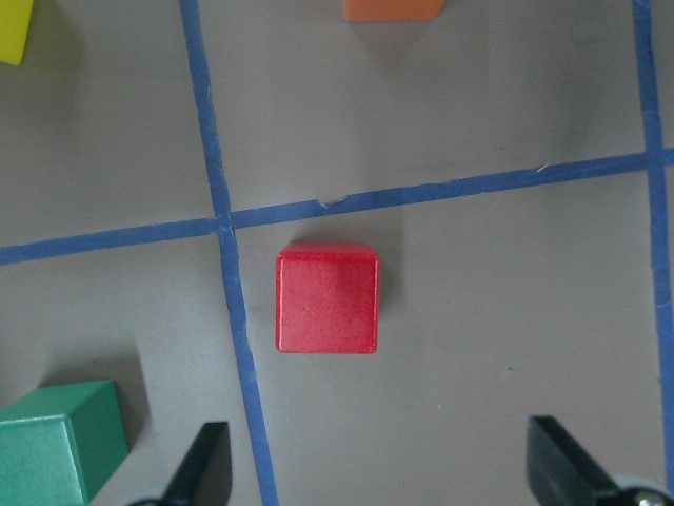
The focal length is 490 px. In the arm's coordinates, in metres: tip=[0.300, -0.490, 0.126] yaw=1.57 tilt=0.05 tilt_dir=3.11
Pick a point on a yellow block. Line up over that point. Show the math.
Yellow block: pixel (11, 21)
Spot straight below the gripper: (364, 361)
Gap right in the picture ≈ -0.175 m
Gap up in the picture ≈ 0.175 m
Picture right, in the arm's axes = (cos(yaw), sin(yaw)) = (cos(1.57), sin(1.57)) = (0.001, 1.000)
Picture up, in the arm's axes = (-sin(yaw), cos(yaw)) = (-1.000, 0.001)
Move = gap right × picture right + gap up × picture up = -0.175 × (0.001, 1.000) + 0.175 × (-1.000, 0.001) = (-0.175, -0.175) m
New position = tip + move = (0.300, -0.490) + (-0.175, -0.175) = (0.125, -0.665) m
Distance to move = √((-0.175)² + (-0.175)²) = 0.247 m
Already lined up (within 0.02 m)? 0.247 ≥ 0.02, so no
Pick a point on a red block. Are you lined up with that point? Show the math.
Red block: pixel (326, 281)
Spot straight below the gripper: (364, 361)
Gap right in the picture ≈ -0.017 m
Gap up in the picture ≈ 0.040 m
Picture right, in the arm's axes = (cos(yaw), sin(yaw)) = (cos(1.57), sin(1.57)) = (0.001, 1.000)
Picture up, in the arm's axes = (-sin(yaw), cos(yaw)) = (-1.000, 0.001)
Move = gap right × picture right + gap up × picture up = -0.017 × (0.001, 1.000) + 0.040 × (-1.000, 0.001) = (-0.040, -0.017) m
New position = tip + move = (0.300, -0.490) + (-0.040, -0.017) = (0.260, -0.507) m
Distance to move = √((-0.040)² + (-0.017)²) = 0.043 m
Lined up (within 0.02 m)? 0.043 ≥ 0.02, so no
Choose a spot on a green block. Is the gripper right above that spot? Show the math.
Green block: pixel (61, 434)
Spot straight below the gripper: (364, 361)
Gap right in the picture ≈ -0.149 m
Gap up in the picture ≈ -0.032 m
Picture right, in the arm's axes = (cos(yaw), sin(yaw)) = (cos(1.57), sin(1.57)) = (0.001, 1.000)
Picture up, in the arm's axes = (-sin(yaw), cos(yaw)) = (-1.000, 0.001)
Move = gap right × picture right + gap up × picture up = -0.149 × (0.001, 1.000) + (-0.032) × (-1.000, 0.001) = (0.032, -0.149) m
New position = tip + move = (0.300, -0.490) + (0.032, -0.149) = (0.332, -0.639) m
Distance to move = √(0.032² + (-0.149)²) = 0.152 m
Lined up (within 0.02 m)? 0.152 ≥ 0.02, so no
